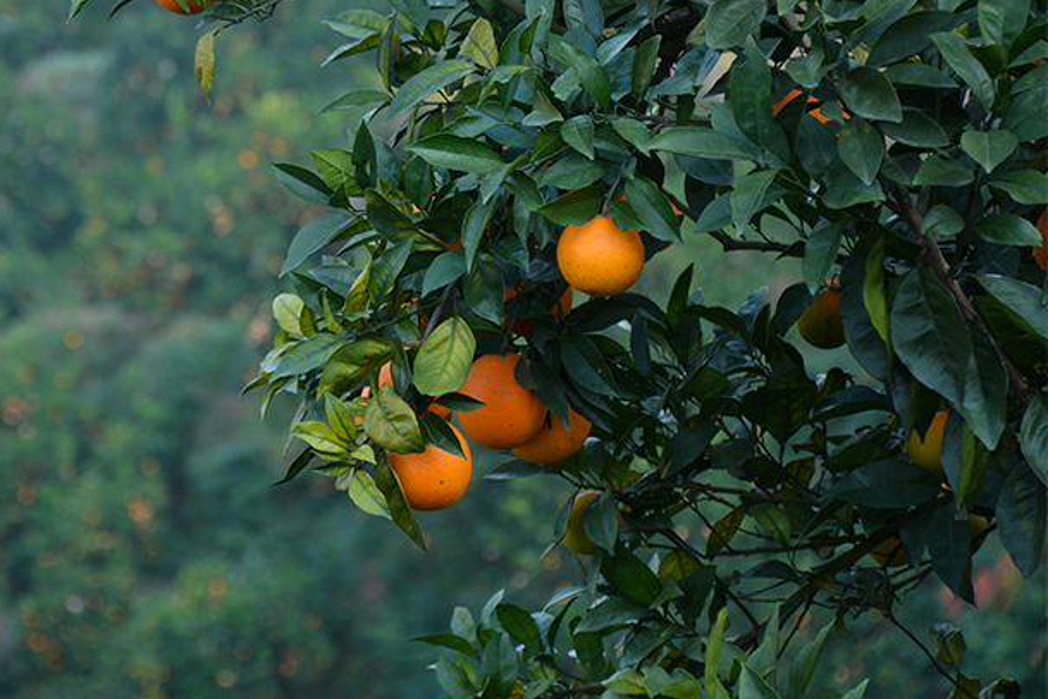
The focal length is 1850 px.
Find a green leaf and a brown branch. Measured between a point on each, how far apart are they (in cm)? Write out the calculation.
Green leaf: pixel (930, 334), depth ≈ 131.7 cm
Brown branch: pixel (952, 283), depth ≈ 133.8 cm
Gap in the image plane ≈ 4.3 cm
Depth gap = 133.8 - 131.7 = 2.1 cm
Straight-line distance = sqrt(gap in the image plane^2 + depth gap^2) = sqrt(4.3^2 + 2.1^2) = 4.8 cm
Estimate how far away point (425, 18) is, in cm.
156.7
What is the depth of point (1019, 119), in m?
1.295
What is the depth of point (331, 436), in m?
1.439
